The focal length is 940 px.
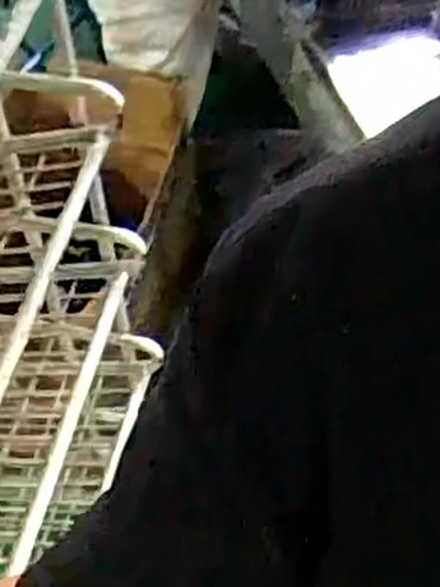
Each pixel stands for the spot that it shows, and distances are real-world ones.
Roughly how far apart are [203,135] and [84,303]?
0.78 metres

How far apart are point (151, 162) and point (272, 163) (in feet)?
1.11

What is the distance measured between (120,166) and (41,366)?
846 millimetres

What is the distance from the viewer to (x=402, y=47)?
141.6 centimetres

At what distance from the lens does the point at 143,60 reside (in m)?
1.68

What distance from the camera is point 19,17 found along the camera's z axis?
29.71 inches

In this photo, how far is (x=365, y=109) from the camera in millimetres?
1473

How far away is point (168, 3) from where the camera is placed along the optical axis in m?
1.61

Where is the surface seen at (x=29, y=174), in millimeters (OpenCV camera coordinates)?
(-197, -121, 992)

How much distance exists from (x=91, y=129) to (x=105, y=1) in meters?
0.75

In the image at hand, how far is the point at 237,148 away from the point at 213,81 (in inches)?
9.42

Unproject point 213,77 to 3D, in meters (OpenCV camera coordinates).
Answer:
(-0.014, -0.416, 1.904)

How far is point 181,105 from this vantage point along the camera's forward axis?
1843 mm

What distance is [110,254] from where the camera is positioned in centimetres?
116.1

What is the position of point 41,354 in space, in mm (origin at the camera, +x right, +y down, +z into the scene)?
(-211, 72, 1101)

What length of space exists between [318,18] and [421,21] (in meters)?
0.15

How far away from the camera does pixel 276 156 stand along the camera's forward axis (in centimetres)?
167.3

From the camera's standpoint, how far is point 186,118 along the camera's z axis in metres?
1.89
